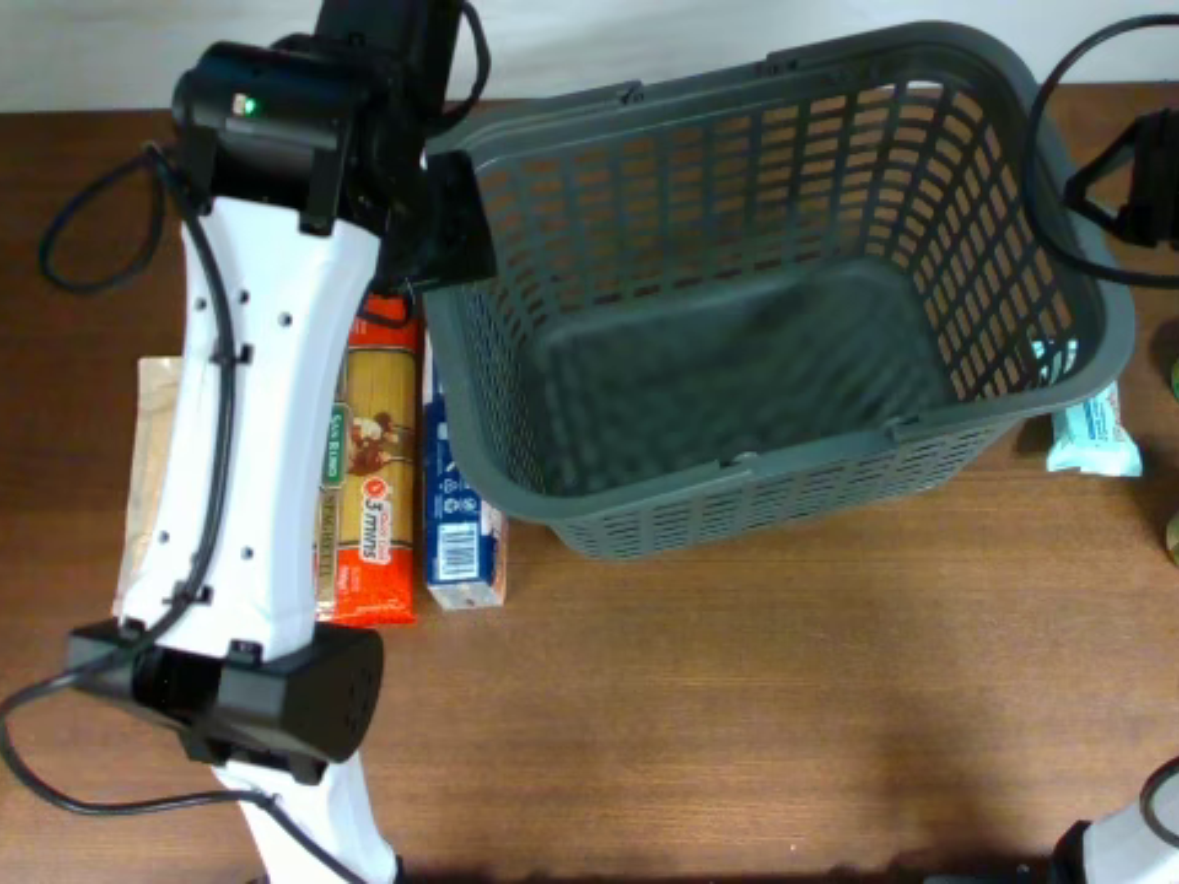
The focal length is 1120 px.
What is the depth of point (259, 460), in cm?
43.2
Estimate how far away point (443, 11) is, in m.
0.519
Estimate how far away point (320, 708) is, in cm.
46.7
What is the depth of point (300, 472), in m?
0.452
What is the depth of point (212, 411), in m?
0.431
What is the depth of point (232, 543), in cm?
43.3
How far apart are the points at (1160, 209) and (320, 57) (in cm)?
39.7
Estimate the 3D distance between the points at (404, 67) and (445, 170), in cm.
12.7
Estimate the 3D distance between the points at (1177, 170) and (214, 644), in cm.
48.5
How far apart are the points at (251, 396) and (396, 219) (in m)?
0.121
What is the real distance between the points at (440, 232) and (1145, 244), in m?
0.369
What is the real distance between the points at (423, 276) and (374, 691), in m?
0.221
